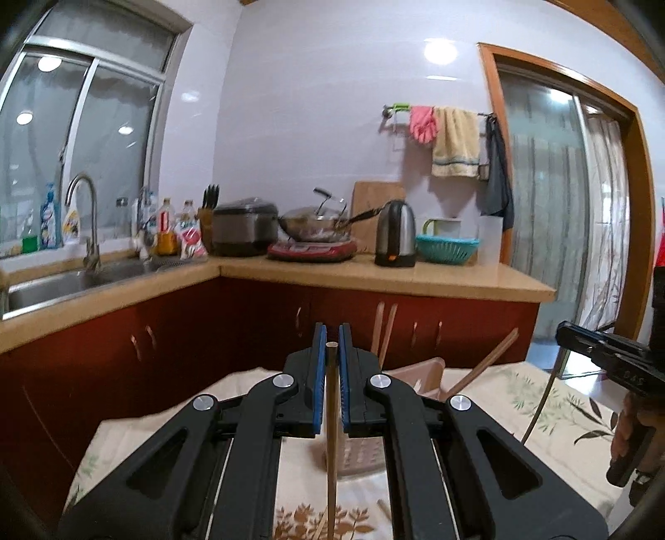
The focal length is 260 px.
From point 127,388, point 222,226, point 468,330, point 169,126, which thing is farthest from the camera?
point 169,126

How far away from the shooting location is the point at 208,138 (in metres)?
1.37

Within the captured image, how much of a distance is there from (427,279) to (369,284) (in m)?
0.17

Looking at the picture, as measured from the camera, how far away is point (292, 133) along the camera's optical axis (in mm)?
1289

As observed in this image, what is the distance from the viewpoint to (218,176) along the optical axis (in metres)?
1.47

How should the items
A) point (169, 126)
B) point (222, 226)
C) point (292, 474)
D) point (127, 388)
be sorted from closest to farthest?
point (292, 474) → point (127, 388) → point (222, 226) → point (169, 126)

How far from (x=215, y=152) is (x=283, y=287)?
1222 millimetres

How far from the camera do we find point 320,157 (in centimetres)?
127.0

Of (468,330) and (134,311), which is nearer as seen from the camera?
(134,311)

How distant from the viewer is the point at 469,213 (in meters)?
1.10

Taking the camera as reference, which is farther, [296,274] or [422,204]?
[422,204]

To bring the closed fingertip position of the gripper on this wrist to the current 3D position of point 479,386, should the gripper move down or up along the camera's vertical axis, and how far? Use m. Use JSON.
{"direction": "down", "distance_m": 0.233}

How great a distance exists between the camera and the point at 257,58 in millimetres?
1256

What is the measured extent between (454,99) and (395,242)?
0.92 m

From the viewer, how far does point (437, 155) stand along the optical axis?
3.408 feet

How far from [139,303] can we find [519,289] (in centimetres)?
104.4

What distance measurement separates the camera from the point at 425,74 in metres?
1.02

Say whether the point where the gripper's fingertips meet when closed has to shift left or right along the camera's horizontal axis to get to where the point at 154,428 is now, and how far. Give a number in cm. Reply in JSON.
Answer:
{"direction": "left", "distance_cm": 31.9}

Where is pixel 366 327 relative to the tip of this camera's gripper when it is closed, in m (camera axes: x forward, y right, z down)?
(0.615, 0.100, 0.140)

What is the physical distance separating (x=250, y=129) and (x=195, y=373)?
136.8 centimetres

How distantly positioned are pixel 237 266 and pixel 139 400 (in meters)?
0.56

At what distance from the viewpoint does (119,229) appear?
93.4cm

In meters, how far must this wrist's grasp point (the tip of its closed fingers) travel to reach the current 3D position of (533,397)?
0.57

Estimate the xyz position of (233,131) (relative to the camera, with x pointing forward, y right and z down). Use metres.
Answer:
(1.394, -0.642, -0.880)

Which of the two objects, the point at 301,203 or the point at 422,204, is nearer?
the point at 422,204

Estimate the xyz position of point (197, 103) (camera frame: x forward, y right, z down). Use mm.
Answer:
(1196, -852, -1033)

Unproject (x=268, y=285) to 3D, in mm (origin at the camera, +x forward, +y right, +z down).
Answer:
(821, -211, 58)
